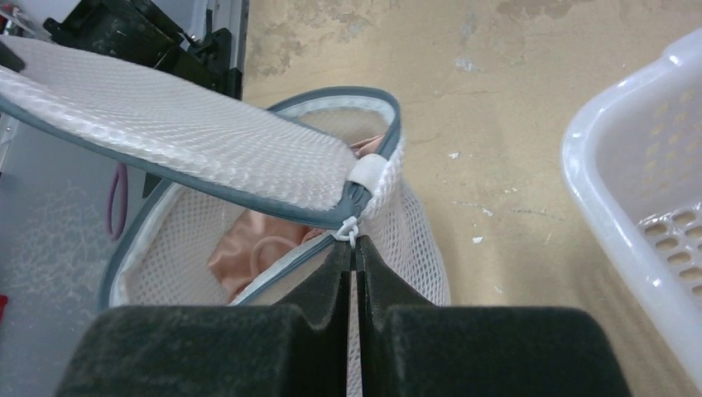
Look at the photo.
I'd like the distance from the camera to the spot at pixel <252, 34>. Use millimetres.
About 456 millimetres.
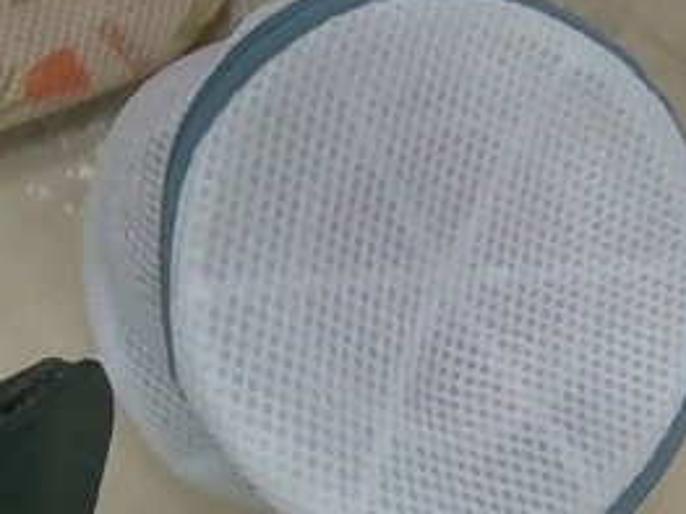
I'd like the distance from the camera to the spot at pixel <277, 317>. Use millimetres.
About 285 millimetres.
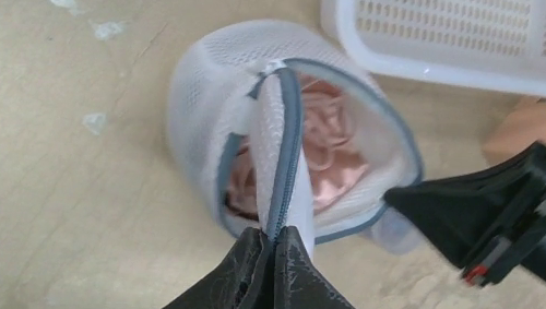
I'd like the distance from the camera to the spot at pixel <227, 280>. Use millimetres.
About 97 millimetres.
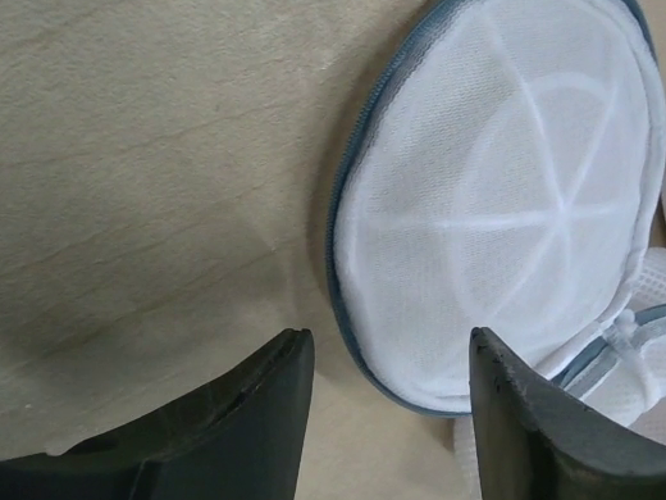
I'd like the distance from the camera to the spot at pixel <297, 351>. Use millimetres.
About 127 millimetres.
